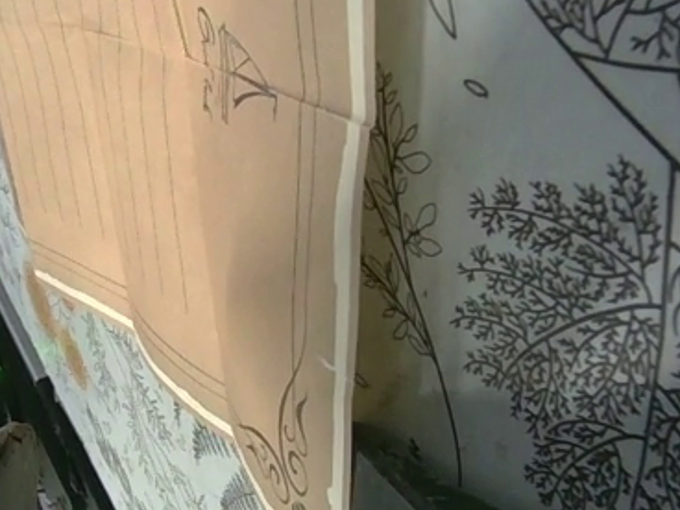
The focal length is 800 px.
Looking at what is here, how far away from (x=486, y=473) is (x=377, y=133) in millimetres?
52

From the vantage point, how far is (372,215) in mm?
126

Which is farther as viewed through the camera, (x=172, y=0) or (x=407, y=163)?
(x=172, y=0)

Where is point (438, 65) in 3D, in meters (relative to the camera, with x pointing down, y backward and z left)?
(-0.023, -0.106, -0.011)

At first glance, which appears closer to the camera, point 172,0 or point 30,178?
point 172,0

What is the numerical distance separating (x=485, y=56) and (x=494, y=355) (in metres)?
0.039

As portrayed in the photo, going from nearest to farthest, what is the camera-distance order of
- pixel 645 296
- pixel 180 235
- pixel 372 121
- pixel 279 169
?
pixel 645 296
pixel 372 121
pixel 279 169
pixel 180 235

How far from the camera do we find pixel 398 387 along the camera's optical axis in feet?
0.438

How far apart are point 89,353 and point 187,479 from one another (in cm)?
8.2

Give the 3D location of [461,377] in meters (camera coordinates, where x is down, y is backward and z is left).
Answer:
(0.018, -0.120, -0.017)

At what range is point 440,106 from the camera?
0.108 meters

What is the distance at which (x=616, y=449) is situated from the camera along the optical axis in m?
0.101

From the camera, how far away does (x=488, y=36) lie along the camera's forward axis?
0.324 feet

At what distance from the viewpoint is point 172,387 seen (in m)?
0.210

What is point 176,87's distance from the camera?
165 mm

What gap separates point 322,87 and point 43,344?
0.969 feet

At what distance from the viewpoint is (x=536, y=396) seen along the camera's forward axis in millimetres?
109

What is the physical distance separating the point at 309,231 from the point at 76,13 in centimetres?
11.3

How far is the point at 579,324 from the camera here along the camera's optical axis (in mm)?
100

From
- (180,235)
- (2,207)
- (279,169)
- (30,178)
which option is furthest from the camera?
(2,207)

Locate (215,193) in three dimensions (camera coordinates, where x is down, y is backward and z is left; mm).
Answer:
(-12, -162, 26)

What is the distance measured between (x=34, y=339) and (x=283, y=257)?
29.6cm

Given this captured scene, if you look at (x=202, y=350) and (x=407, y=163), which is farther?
(x=202, y=350)
